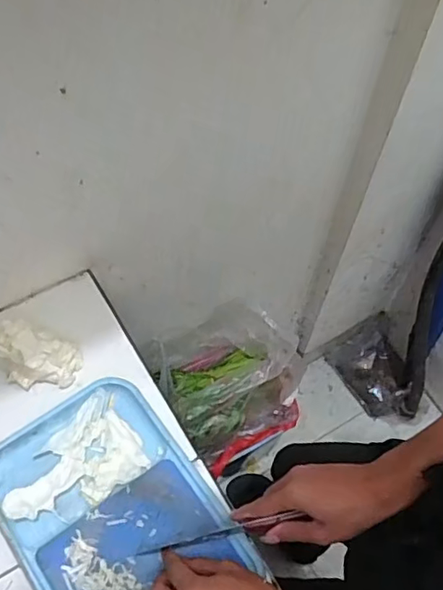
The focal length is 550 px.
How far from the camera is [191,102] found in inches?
25.34

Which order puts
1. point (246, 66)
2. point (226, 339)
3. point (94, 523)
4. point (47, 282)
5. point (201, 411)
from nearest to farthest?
point (94, 523) < point (246, 66) < point (47, 282) < point (201, 411) < point (226, 339)

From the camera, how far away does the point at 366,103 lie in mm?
792

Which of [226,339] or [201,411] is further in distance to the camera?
[226,339]

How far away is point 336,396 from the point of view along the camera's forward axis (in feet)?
4.834

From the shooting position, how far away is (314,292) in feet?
3.799

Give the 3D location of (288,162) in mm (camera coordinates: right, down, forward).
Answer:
(98, -190, 816)

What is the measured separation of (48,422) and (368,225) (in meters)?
0.683

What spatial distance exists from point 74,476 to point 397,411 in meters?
1.062

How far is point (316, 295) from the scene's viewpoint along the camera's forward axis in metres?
1.172

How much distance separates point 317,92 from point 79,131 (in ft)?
1.074

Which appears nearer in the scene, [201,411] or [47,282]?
[47,282]

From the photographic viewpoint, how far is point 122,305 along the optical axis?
842 mm

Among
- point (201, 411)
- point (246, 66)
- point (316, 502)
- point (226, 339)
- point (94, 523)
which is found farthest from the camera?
point (226, 339)

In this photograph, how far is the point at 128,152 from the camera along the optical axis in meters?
0.638

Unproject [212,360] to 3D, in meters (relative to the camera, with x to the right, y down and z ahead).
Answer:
(-0.019, 0.140, 1.158)

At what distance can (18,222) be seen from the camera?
61.5 cm

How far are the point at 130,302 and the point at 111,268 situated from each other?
0.098 m

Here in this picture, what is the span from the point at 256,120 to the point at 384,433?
3.253ft

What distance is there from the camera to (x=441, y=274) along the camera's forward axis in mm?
1125

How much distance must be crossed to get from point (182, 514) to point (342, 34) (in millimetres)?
569

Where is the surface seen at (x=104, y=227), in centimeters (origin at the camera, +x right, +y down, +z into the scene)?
(-14.5, -8.2, 70.2)
